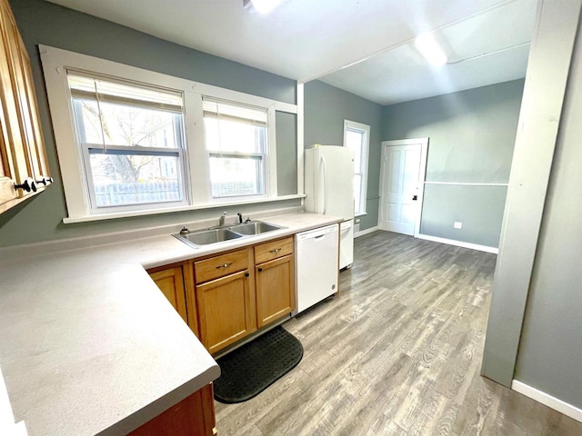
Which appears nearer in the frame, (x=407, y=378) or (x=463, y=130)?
(x=407, y=378)

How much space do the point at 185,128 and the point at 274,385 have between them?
2.13 metres

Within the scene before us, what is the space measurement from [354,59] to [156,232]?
2.41 meters

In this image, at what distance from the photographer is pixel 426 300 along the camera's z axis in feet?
8.48

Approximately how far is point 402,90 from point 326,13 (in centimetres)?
286

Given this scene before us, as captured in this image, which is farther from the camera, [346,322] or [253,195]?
[253,195]

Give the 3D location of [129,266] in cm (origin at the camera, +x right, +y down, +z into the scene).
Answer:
(-91, 27, 134)

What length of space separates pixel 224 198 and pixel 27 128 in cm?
148

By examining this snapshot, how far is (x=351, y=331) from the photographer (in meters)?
2.12

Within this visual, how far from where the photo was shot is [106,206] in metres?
1.83

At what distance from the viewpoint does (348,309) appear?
2.45m

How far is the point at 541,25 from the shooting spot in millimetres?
1218

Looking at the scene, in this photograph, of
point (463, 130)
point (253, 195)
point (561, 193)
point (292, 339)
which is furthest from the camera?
point (463, 130)

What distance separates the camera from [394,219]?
17.0 feet

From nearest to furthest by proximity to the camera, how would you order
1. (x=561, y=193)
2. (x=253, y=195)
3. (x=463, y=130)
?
(x=561, y=193) < (x=253, y=195) < (x=463, y=130)

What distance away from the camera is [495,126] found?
12.2 feet

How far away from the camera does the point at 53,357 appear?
681 millimetres

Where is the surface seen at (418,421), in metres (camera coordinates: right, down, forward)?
(0.73, 1.16, 1.36)

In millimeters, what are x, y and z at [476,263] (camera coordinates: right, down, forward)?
(2737, 676, 3506)

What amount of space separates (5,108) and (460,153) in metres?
5.16

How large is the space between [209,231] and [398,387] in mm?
1874

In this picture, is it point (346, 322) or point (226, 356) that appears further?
point (346, 322)

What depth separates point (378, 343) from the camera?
197 centimetres
